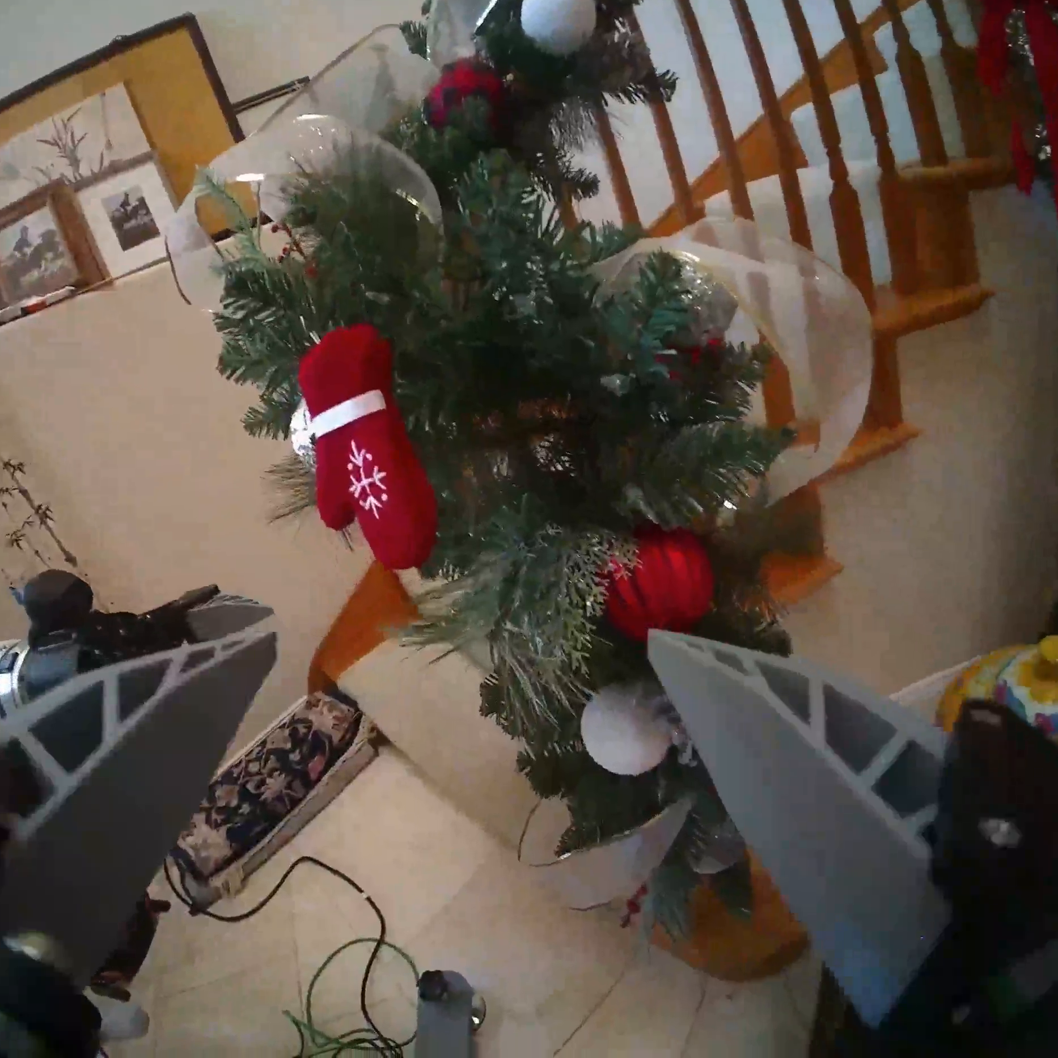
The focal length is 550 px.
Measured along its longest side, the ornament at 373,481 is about 125 mm.
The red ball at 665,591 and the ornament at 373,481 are 183 mm apart.
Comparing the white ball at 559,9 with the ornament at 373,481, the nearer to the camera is the ornament.
